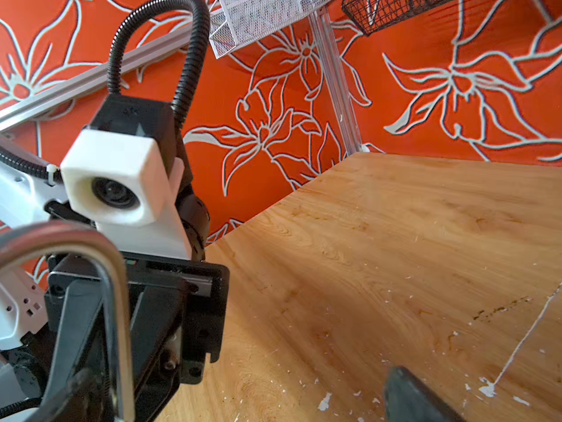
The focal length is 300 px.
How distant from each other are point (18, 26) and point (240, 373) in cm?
70.9

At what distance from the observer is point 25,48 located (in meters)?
0.527

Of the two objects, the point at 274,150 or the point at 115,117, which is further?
the point at 274,150

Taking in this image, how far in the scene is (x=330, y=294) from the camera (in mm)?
441

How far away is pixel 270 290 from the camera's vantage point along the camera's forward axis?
0.496 metres

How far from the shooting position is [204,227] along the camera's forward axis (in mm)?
243

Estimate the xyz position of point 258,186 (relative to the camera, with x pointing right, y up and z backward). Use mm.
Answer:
(-66, 63, -817)

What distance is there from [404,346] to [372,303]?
69 mm

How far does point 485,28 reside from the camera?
0.527m

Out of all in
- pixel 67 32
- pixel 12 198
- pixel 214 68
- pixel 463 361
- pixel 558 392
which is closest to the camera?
pixel 12 198

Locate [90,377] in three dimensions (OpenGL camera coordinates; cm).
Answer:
(-5.7, -4.7, -8.3)

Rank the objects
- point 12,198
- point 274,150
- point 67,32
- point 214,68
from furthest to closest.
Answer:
point 274,150 > point 214,68 > point 67,32 > point 12,198

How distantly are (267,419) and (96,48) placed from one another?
2.283ft

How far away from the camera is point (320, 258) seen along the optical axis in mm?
524

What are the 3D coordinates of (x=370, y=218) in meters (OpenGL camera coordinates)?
(0.158, -0.012, -0.571)

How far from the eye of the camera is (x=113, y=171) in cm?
10.1

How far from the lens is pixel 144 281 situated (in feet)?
0.486

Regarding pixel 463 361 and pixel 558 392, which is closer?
pixel 558 392

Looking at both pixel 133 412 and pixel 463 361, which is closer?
pixel 133 412

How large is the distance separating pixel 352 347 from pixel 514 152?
45.9cm

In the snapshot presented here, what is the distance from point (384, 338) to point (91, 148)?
0.347m

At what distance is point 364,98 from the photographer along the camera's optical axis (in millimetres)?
812

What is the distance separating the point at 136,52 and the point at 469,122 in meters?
0.680
